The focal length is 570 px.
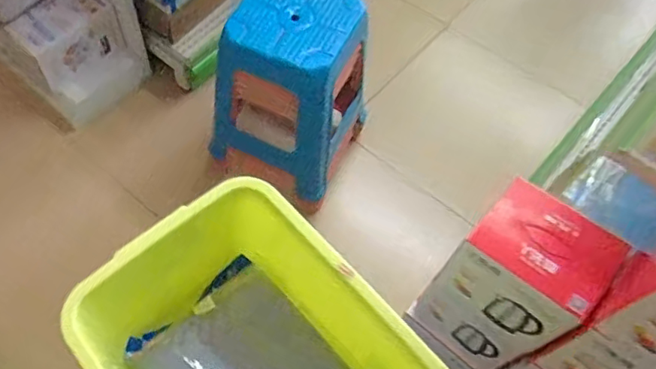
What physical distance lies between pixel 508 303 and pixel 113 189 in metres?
1.219

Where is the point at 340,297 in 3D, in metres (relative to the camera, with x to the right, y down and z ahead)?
(0.016, 0.172, 0.866)

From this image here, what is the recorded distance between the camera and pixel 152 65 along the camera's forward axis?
184.4cm

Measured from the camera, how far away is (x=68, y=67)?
1693 millimetres

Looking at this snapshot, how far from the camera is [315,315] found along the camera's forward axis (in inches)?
38.42

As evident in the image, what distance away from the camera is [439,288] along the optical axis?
116.8cm

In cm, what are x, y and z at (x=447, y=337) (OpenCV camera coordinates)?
(25.8, 34.0, 129.9)

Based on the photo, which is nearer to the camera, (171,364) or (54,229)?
(171,364)

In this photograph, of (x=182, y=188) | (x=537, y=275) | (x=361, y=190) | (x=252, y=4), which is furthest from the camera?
(x=361, y=190)

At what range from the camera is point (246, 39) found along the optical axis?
127.7cm

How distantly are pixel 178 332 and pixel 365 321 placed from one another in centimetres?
33.6

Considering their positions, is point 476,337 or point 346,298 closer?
point 346,298

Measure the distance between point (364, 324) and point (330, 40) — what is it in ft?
2.343

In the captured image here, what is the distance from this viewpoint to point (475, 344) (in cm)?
122.7

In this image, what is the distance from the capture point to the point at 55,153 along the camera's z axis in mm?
1815

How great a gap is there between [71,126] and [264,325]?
120.6 centimetres

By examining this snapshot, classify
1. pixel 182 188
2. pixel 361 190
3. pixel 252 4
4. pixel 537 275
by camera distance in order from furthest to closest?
1. pixel 361 190
2. pixel 182 188
3. pixel 252 4
4. pixel 537 275

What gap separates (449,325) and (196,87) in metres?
1.139

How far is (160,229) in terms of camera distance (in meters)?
0.829

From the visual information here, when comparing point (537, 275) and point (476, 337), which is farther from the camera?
point (476, 337)

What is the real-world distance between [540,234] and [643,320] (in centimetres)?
22.2

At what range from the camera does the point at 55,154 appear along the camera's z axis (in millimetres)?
1816

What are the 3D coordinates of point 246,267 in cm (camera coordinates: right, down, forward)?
(-15.6, 15.7, 105.1)
